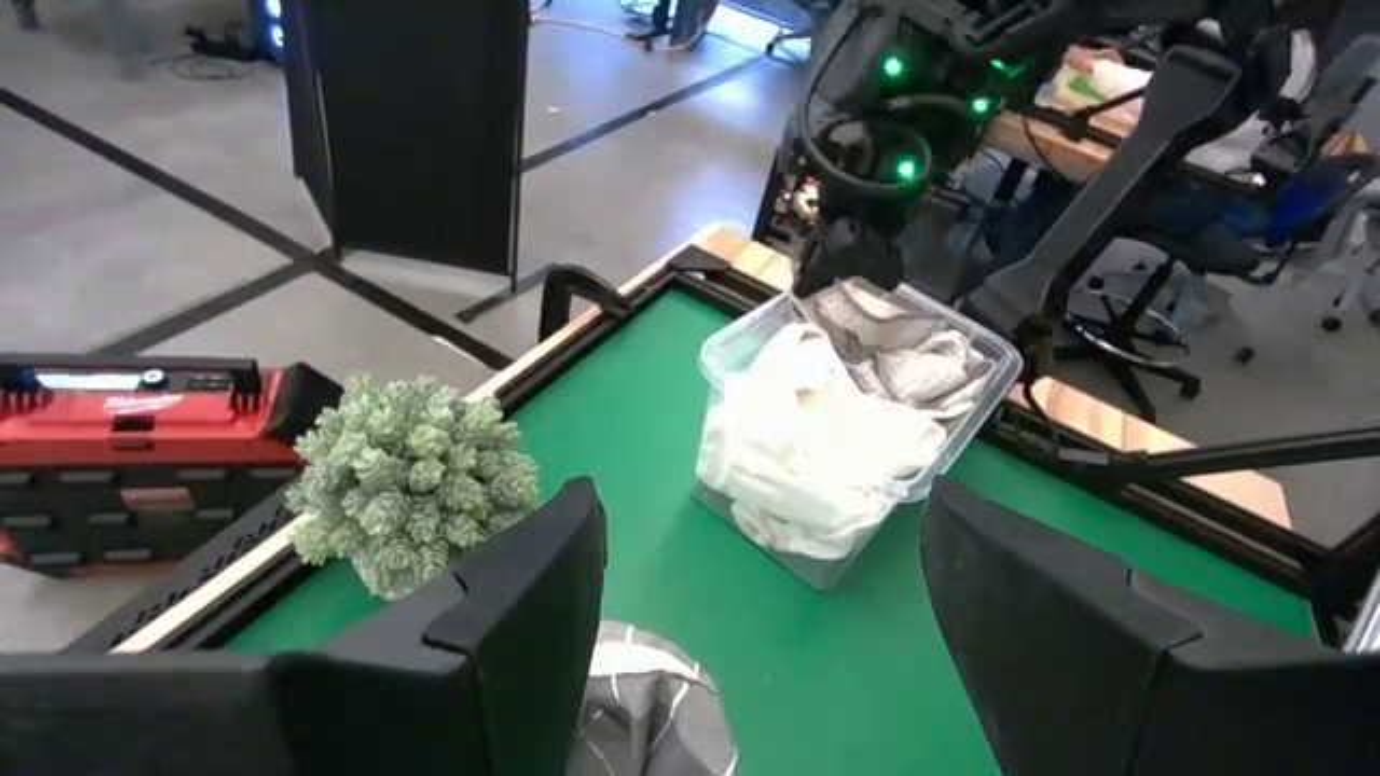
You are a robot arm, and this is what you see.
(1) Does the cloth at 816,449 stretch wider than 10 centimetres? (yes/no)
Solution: Yes.
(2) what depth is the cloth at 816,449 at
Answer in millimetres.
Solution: It's about 489 millimetres away.
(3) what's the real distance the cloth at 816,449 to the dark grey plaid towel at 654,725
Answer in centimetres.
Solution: ~26.3 centimetres
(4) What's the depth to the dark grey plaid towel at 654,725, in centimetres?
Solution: The depth is 26.2 centimetres.
